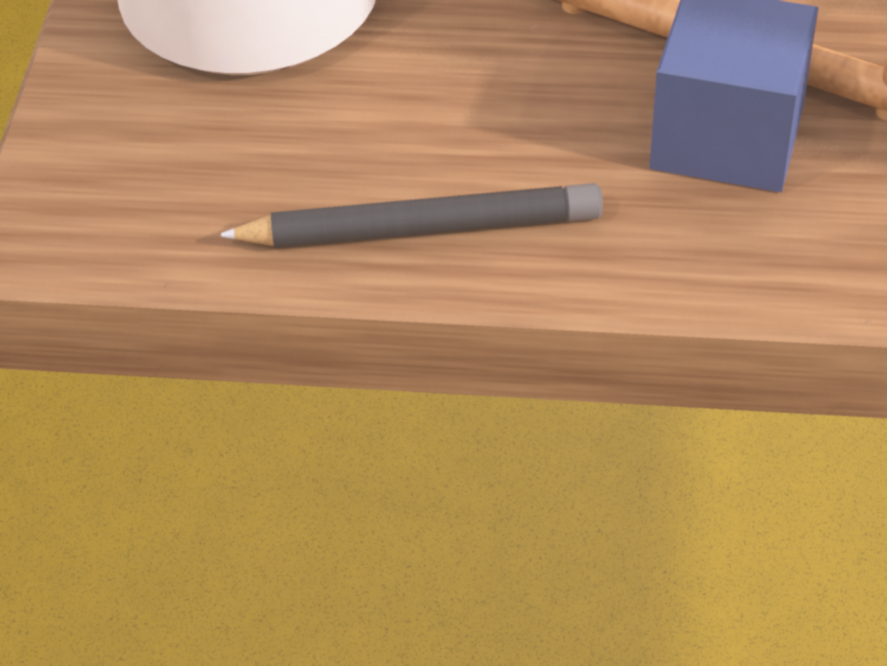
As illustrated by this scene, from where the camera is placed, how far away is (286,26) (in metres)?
0.492

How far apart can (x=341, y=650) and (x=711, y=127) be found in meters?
0.945

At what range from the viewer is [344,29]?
506 mm

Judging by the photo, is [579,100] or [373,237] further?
[579,100]

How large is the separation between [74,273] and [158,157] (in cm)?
4.3

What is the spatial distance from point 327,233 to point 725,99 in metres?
0.100

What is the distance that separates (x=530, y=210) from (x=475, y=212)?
0.52 inches

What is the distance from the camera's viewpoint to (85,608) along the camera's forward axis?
4.552ft

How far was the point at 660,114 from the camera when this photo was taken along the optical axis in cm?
46.6

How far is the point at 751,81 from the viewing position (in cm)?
45.2

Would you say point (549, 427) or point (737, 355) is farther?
point (549, 427)

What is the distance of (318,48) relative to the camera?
0.503 m

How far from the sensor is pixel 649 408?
149.5 cm

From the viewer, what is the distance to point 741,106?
1.498 ft

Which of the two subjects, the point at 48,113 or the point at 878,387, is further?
the point at 48,113

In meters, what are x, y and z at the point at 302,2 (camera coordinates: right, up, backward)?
(-0.036, 0.084, -0.489)

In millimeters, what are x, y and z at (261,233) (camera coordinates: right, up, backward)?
(-44, 24, -461)
